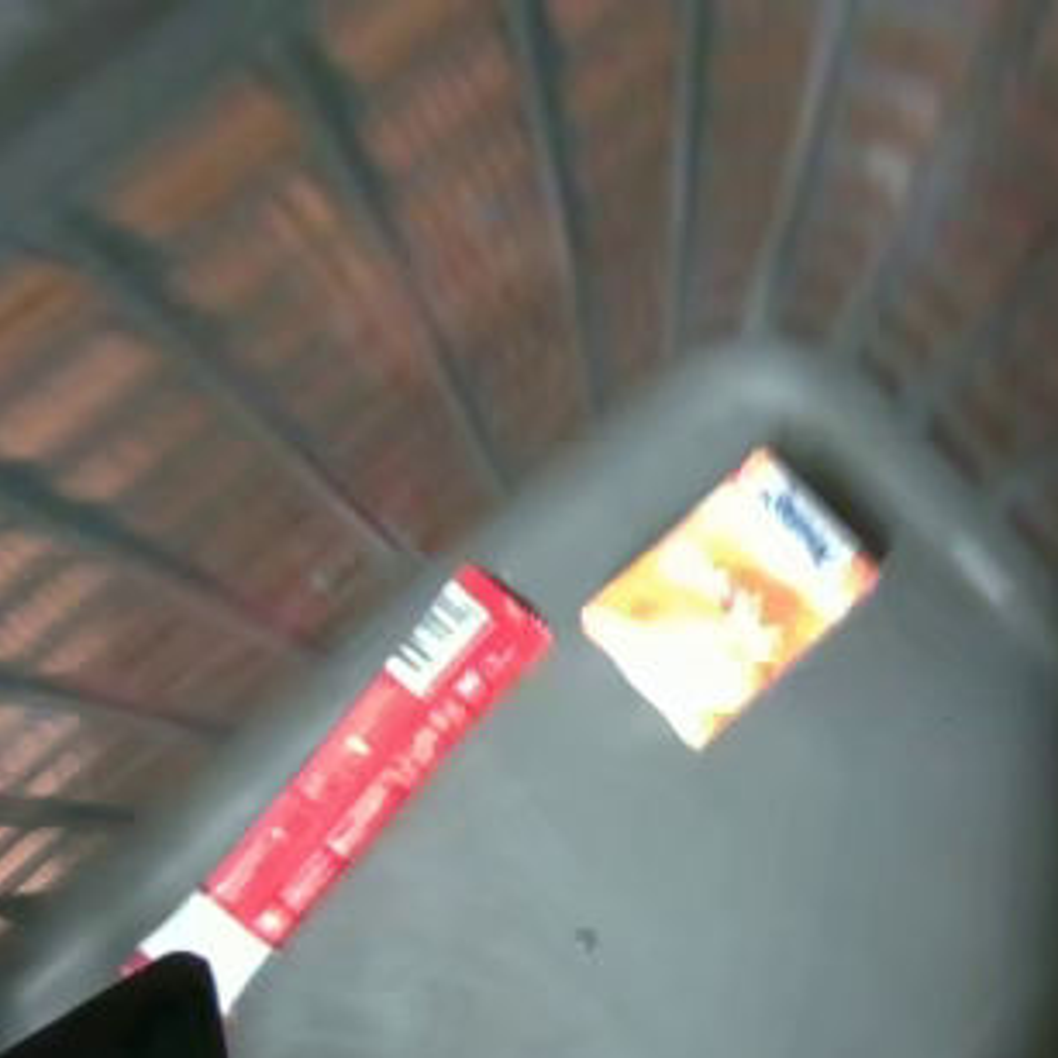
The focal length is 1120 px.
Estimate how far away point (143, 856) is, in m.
0.329
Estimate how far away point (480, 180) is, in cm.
19.9
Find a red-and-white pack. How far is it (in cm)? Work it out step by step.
Position in the image: (480, 639)
Edges: (303, 766), (376, 829)
Size in the image = √((376 − 303)² + (829 − 766)²) = 96 px
Physical size ≈ 2.9 cm
Depth = focal length × physical size / size in the image = 1120 × 2.9 / 96 = 33.8 cm
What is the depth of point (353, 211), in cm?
18.1
